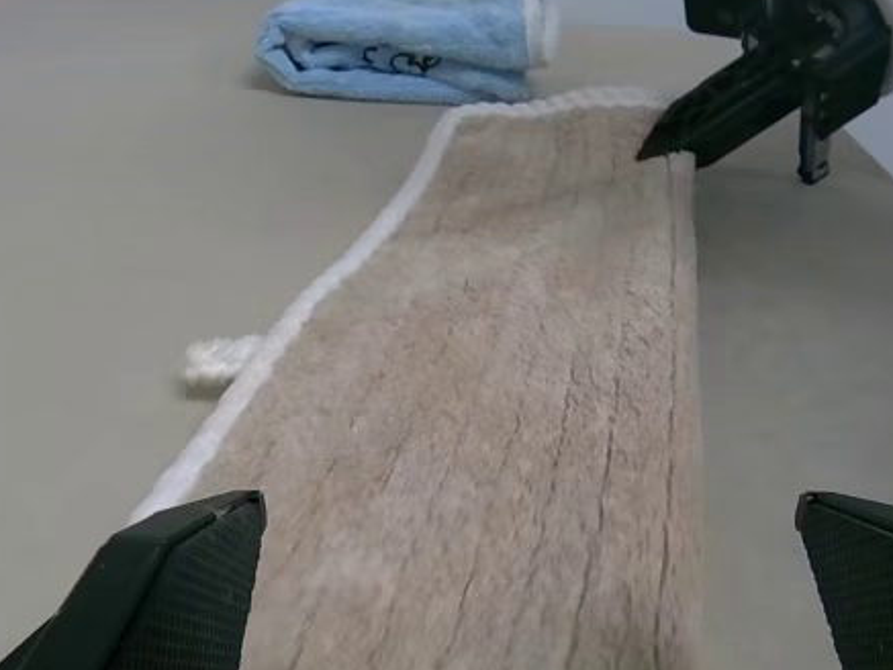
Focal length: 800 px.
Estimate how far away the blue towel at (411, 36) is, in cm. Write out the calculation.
Physical size ≈ 16.0 cm
Edge pixels: (258, 41), (554, 32)
Size in the image = √((554 - 258)² + (41 - 32)²) = 296 px
Depth = focal length × physical size / size in the image = 800 × 16.0 / 296 = 43.2 cm
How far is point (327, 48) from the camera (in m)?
0.441
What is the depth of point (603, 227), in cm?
29.1
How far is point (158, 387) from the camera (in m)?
0.213
